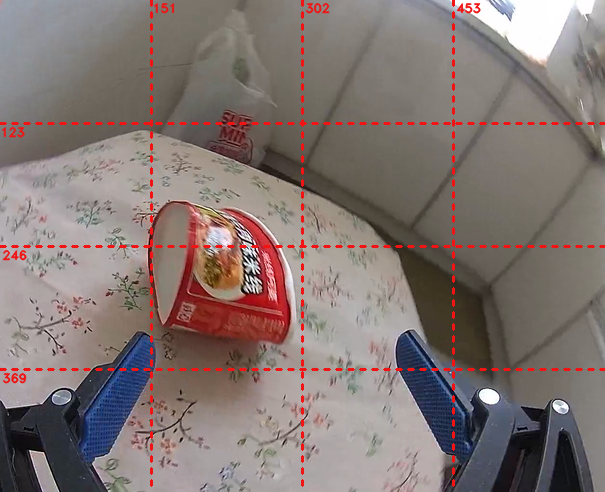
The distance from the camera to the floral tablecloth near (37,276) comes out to 175 mm.
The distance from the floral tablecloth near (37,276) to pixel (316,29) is 853 mm.
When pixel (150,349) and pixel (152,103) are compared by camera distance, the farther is pixel (152,103).
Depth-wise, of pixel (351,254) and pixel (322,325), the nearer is pixel (322,325).
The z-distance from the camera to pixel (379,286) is 360 mm.
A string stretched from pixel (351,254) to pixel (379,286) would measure 56 mm.
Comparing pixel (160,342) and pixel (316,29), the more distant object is pixel (316,29).
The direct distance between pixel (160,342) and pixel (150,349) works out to 118 mm.
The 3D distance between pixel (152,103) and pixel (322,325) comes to 688 mm.
